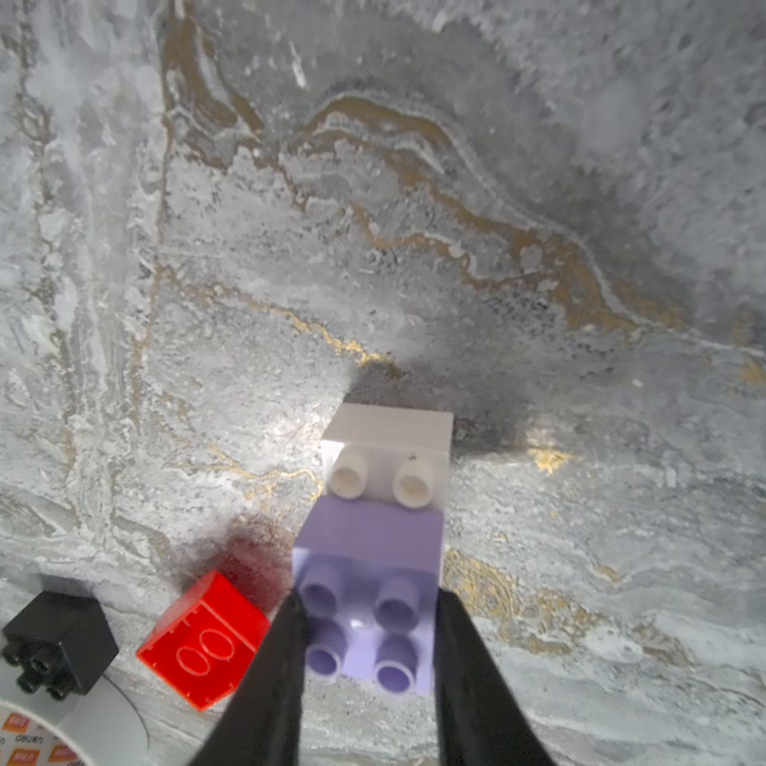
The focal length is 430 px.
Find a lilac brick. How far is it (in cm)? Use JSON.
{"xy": [365, 556], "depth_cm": 8.7}
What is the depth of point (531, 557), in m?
0.12
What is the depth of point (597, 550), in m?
0.12
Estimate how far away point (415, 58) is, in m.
0.08
